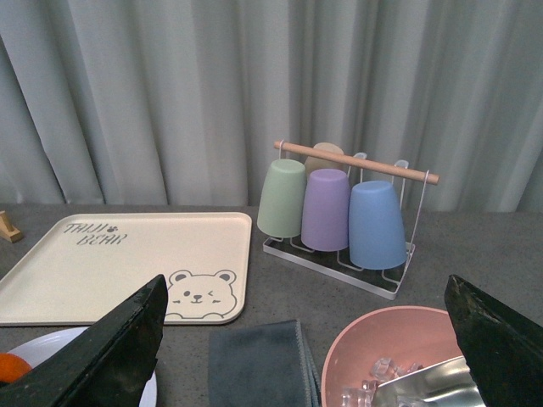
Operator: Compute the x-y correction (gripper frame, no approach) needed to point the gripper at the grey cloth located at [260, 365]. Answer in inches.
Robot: left 1 / down 11
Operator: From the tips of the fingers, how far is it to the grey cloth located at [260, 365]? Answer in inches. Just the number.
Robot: 13
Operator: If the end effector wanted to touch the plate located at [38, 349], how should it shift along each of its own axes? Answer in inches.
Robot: left 11 / down 11 / forward 7
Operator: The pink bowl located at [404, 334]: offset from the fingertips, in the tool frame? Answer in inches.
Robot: right 5 / down 9 / forward 7
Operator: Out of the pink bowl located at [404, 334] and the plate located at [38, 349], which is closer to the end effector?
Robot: pink bowl
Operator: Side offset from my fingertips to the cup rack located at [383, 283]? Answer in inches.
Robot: right 6
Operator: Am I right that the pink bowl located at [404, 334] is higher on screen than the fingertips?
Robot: no
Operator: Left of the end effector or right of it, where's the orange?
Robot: left
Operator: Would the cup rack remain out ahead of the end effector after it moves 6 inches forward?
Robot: yes
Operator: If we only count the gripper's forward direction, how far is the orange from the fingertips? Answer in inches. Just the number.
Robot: 6
